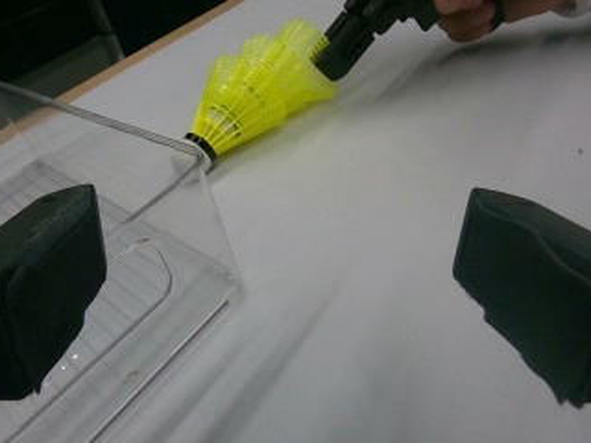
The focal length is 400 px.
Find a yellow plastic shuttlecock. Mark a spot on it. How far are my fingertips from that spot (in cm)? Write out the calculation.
Where the fingertips would meet: at (286, 228), depth ≈ 11.2 cm
Yellow plastic shuttlecock: at (266, 82), depth ≈ 27.1 cm
Forward = object depth − fingertip depth = 27.1 − 11.2 = 15.9 cm
Right of the fingertips ≈ 0.1 cm
Down from the fingertips ≈ -9.6 cm
Straight-line distance = √(forward² + right² + down²) = √(15.9² + 0.1² + (-9.6)²) = 18.6 cm
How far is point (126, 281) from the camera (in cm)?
21.9
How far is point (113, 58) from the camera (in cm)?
180.6
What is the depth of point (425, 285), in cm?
17.8
